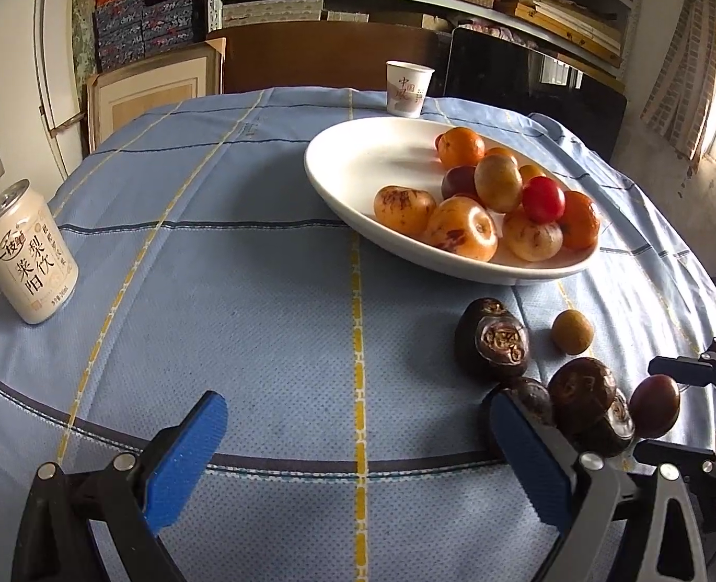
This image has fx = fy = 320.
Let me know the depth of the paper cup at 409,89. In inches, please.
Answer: 16.0
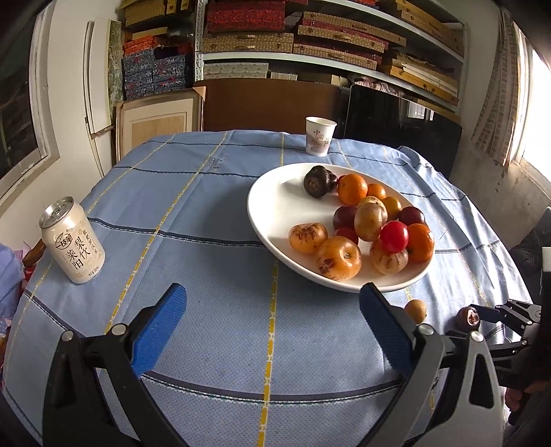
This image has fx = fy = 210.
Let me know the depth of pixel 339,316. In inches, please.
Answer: 7.2
